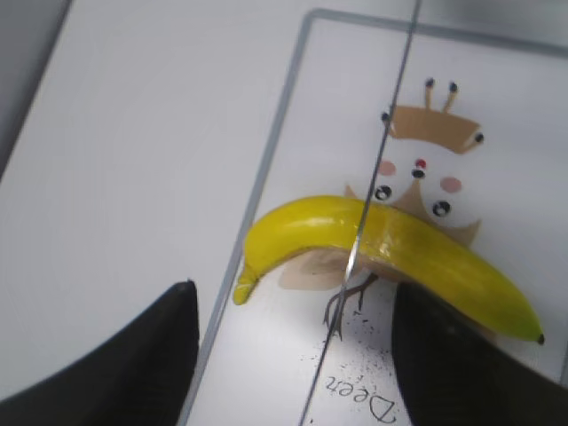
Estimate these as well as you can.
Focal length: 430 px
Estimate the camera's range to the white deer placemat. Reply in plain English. Estimated at 29.0cm.
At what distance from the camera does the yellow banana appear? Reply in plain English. Around 25.9cm.
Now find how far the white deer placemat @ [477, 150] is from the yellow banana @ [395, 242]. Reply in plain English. Close to 9.0cm.
